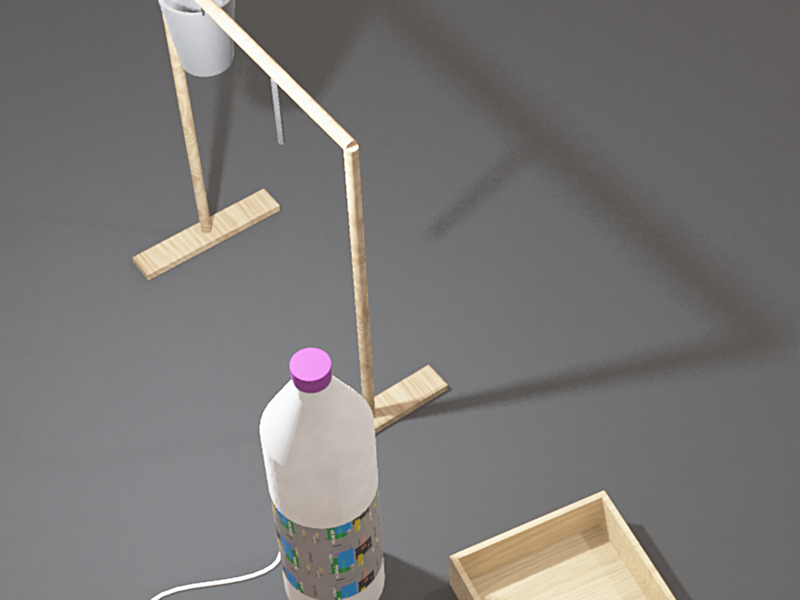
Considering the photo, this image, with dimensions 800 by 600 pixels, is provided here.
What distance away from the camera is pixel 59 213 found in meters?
1.738

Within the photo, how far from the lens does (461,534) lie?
4.836 feet

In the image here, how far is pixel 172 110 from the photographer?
1833 millimetres

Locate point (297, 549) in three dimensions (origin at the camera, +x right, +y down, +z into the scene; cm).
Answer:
(-8.3, 20.3, 133.8)

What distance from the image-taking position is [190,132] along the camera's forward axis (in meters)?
1.586

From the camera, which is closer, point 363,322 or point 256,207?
point 363,322

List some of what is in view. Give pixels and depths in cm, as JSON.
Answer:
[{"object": "bottle", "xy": [324, 485], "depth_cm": 125.4}]

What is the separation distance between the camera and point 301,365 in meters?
1.208

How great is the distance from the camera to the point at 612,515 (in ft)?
4.695

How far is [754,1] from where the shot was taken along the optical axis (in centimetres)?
192.4

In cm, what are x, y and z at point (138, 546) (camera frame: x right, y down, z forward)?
(-23.4, 22.1, 147.5)

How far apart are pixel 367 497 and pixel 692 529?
0.336 metres

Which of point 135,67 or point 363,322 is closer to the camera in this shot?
point 363,322

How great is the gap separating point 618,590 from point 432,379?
10.85 inches

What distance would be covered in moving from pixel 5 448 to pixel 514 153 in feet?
2.037

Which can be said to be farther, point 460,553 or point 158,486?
point 158,486

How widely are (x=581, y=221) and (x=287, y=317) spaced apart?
12.78 inches

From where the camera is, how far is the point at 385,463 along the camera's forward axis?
5.002 feet
